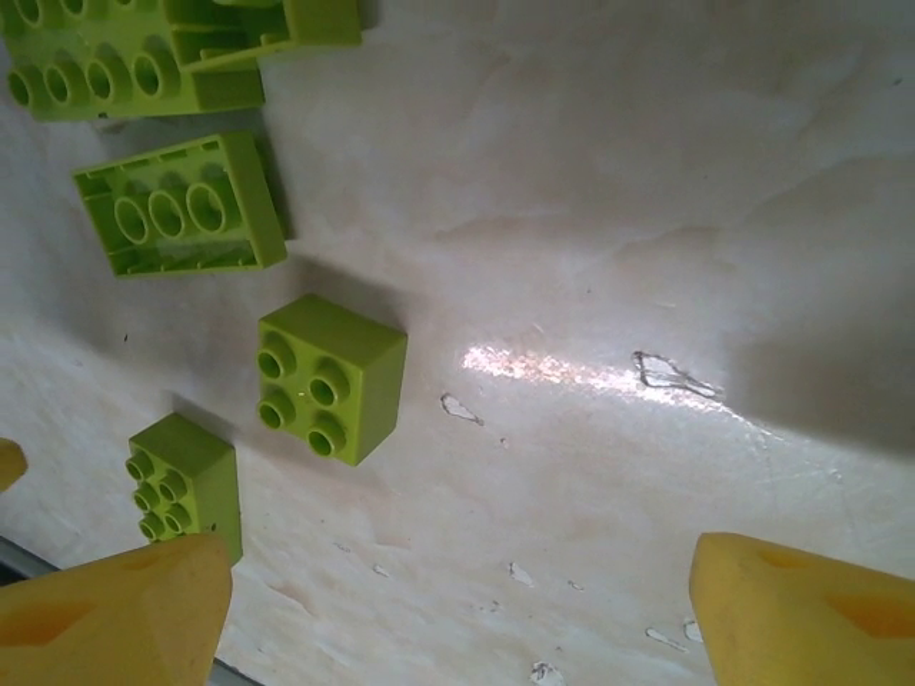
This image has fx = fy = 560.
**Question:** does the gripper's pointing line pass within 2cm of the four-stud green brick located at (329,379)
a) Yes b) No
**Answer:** b

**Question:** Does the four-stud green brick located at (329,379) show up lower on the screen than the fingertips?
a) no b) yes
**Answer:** a

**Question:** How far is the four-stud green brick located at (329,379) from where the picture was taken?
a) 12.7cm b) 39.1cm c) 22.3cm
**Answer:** a

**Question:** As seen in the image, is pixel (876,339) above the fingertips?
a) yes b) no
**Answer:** a

